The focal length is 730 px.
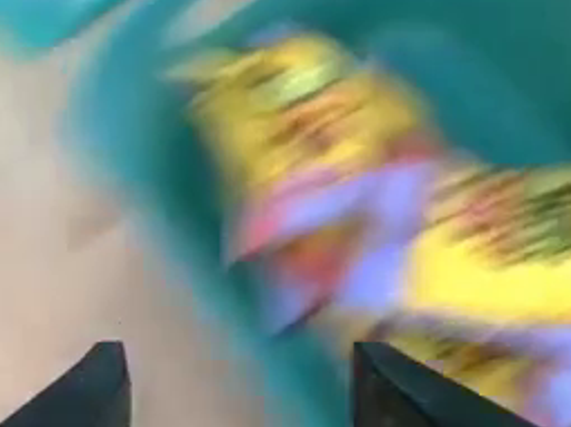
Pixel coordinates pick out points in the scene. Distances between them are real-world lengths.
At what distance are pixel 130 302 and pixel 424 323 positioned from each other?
0.358 feet

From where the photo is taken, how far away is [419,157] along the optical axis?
0.230 meters

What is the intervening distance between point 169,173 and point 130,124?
29mm

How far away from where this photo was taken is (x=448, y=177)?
22.3 cm

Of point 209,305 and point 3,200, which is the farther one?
point 3,200

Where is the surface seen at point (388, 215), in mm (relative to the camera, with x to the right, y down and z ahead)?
(28, 1, 213)

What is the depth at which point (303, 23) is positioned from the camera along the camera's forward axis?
25.1 centimetres

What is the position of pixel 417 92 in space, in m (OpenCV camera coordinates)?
(0.045, -0.042, 0.267)

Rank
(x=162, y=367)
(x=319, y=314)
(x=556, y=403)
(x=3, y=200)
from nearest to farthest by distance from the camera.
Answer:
(x=556, y=403), (x=319, y=314), (x=162, y=367), (x=3, y=200)

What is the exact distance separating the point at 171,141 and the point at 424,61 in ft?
0.313

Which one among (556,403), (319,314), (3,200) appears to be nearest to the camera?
(556,403)

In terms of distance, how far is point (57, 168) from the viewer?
282 millimetres

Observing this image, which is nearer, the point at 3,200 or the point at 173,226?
the point at 173,226

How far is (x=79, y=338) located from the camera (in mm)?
258

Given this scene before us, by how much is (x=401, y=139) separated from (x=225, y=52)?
0.062m

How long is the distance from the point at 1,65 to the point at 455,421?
0.275 metres

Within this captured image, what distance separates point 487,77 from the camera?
0.265 metres

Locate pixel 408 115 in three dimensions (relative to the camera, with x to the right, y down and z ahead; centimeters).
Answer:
(4.0, -3.3, 25.3)

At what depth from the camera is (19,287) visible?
0.268 metres

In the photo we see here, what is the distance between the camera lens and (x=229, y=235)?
0.814ft

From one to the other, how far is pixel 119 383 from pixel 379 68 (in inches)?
8.04

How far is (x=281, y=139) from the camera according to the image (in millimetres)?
225

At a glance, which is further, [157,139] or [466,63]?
[466,63]
